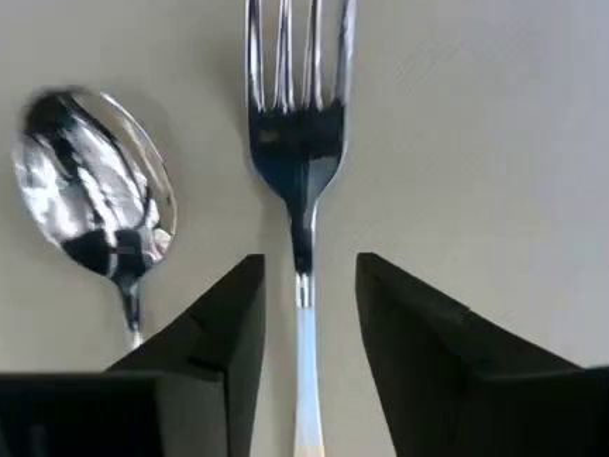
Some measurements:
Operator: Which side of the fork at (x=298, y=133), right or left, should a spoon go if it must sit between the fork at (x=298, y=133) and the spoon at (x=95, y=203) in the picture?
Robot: left
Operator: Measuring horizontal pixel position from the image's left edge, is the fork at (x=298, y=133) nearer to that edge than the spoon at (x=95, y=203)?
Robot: no
